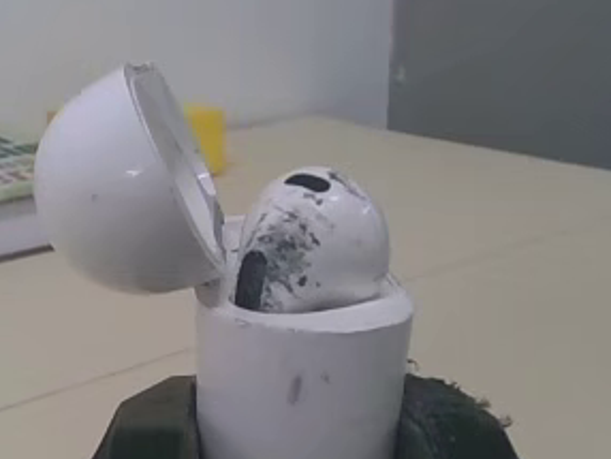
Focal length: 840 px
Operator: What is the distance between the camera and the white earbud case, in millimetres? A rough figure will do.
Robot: approx. 75 mm
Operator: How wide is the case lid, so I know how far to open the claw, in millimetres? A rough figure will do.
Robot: approx. 16 mm
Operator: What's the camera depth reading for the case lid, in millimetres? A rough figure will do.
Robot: approx. 71 mm
